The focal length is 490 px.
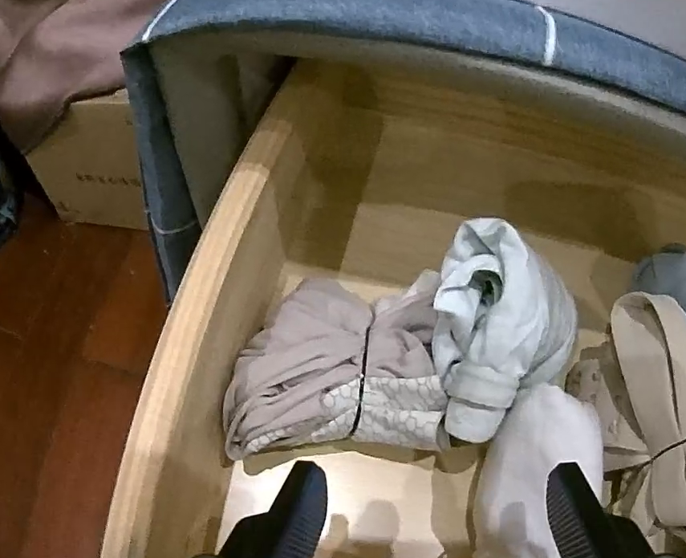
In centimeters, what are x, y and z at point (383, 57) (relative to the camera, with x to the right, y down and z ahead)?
(1.0, -7.0, 14.4)

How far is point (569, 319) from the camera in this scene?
0.20 metres

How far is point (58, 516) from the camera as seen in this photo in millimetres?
471

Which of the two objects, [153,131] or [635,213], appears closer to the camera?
[153,131]

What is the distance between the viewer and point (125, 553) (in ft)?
0.40

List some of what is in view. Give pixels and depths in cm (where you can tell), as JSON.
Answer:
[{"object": "ribbed white sock", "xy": [523, 507], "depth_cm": 15.2}, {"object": "drawer", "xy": [185, 363], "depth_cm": 15.6}, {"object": "floor", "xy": [1, 387]}, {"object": "cabinet cover", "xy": [443, 18], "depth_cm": 13.4}]

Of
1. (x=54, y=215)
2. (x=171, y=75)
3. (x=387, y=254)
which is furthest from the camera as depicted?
(x=54, y=215)

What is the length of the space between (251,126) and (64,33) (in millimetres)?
450

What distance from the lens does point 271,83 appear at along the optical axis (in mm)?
229

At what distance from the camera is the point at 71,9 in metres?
0.49

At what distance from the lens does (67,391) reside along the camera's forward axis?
1.812 ft

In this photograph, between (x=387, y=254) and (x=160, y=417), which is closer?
(x=160, y=417)

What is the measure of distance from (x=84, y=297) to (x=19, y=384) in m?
0.15

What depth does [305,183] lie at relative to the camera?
26.5 cm

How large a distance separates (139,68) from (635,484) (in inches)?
10.37

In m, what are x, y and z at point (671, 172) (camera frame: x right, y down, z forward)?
(0.220, -0.081, 0.279)

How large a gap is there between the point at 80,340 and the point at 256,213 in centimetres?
51.4

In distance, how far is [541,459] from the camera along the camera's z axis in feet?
0.51
